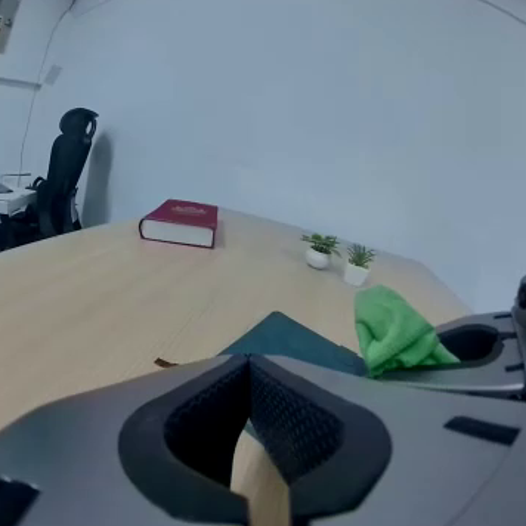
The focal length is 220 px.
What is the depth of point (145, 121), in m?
1.11
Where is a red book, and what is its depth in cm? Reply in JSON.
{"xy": [179, 222], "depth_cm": 49.9}
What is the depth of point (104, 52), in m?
1.07
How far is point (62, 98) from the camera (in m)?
1.25
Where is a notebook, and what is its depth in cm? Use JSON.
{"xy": [278, 339], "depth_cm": 24.8}
